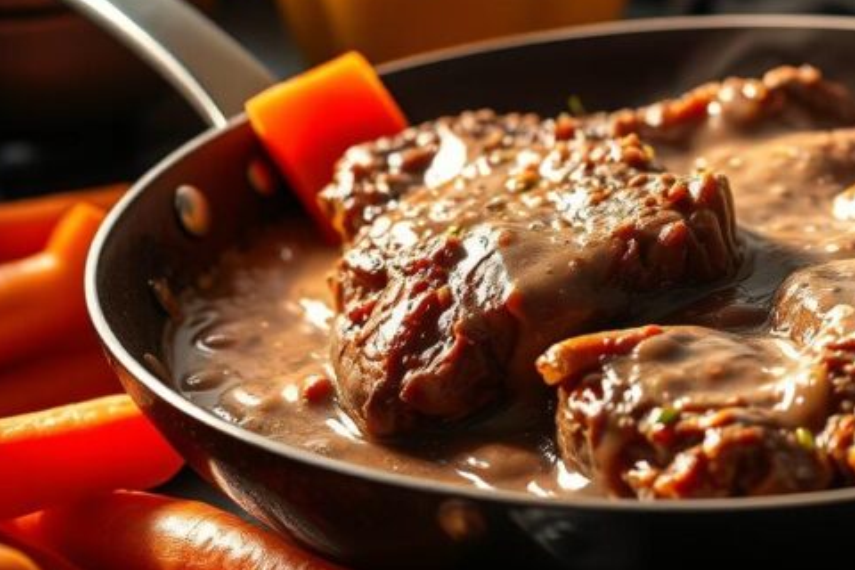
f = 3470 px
Question: Give me the direct distance from the sliced carrot at (321, 122) to pixel (763, 193). (Unit: millimeters) No need to be exact. Use a full sentence.
Answer: As the crow flies, the sliced carrot at (321, 122) to pixel (763, 193) is 84 millimetres.

Question: how far away is the sliced carrot at (321, 122) from the camera in this shot
(Unit: millimeters) No need to be exact. Use a full sentence.
Answer: The z-distance from the camera to the sliced carrot at (321, 122) is 633 millimetres.

Question: Can you tell how far pixel (561, 95) is from the camera in millimeters? No need to be exact. Use a full sentence.
Answer: The distance between the lens and pixel (561, 95) is 683 millimetres.

Question: For the log: distance between pixel (561, 95) and pixel (132, 271) in millimeters? No need to be exact. Use a full sentence.
Answer: Pixel (132, 271) lies at a distance from pixel (561, 95) of about 115 millimetres.

Question: Depth to pixel (467, 253), please. (Unit: millimeters) No need to be exact. Use a full sentence.
Answer: From where the picture was taken, pixel (467, 253) is about 555 millimetres away.

